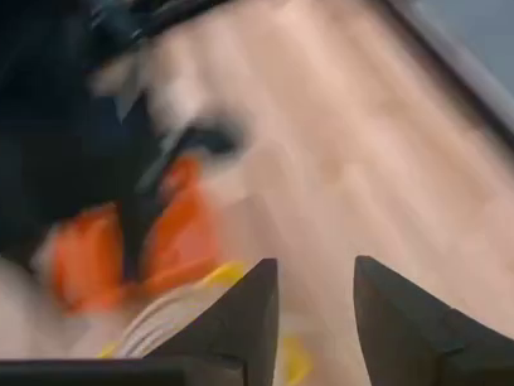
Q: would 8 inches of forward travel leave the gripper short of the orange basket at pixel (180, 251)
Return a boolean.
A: true
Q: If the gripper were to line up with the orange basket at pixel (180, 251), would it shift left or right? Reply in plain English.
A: Relative to the gripper, the orange basket at pixel (180, 251) is on the left.
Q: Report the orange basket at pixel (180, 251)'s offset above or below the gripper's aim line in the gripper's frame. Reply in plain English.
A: The up/down offset of the orange basket at pixel (180, 251) from the tool axis, in the gripper frame, is 5.5 inches down.
